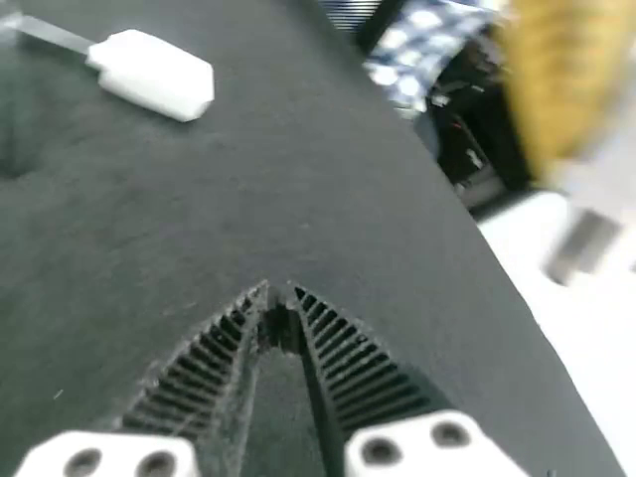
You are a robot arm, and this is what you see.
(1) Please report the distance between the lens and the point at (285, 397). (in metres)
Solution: It's 0.232 m away.
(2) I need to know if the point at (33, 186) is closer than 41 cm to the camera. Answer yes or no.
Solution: yes
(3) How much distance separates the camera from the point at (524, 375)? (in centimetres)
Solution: Roughly 42.1 cm.
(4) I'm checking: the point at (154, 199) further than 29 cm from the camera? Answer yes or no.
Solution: no
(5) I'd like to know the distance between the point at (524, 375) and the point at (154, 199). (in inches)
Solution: Just about 14.5 in.
